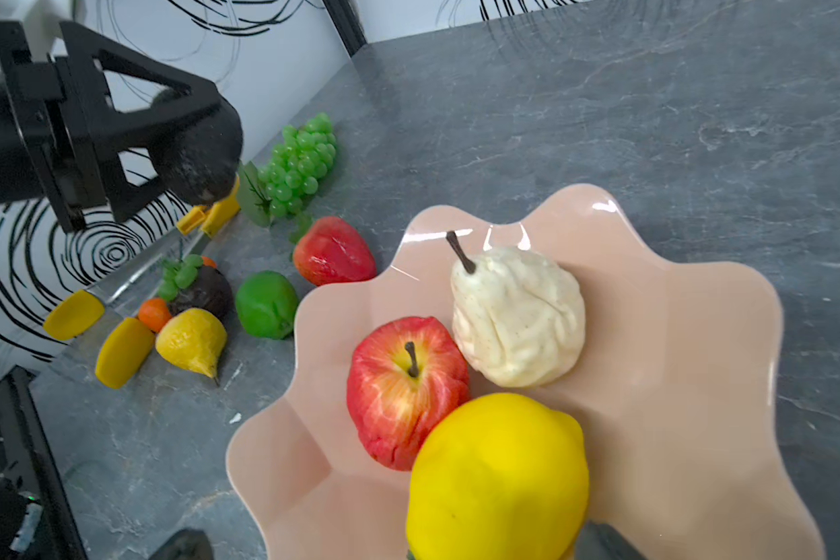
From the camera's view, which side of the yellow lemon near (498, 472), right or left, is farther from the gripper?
Right.
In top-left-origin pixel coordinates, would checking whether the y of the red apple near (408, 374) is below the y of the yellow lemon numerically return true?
Yes.
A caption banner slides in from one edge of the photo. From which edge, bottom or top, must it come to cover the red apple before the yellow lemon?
Top.
